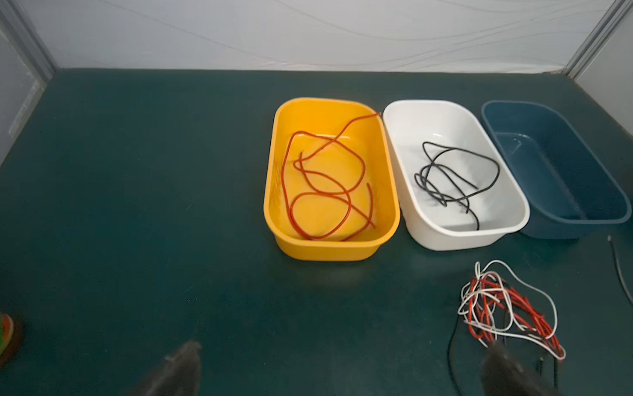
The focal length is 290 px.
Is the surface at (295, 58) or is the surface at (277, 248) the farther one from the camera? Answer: The surface at (295, 58).
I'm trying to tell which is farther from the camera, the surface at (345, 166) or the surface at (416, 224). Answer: The surface at (345, 166).
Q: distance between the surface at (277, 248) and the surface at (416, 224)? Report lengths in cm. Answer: Approx. 18.4 centimeters.
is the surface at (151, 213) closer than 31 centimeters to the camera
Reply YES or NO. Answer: NO.
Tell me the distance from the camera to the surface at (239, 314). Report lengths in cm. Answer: Approx. 33.5 centimeters.
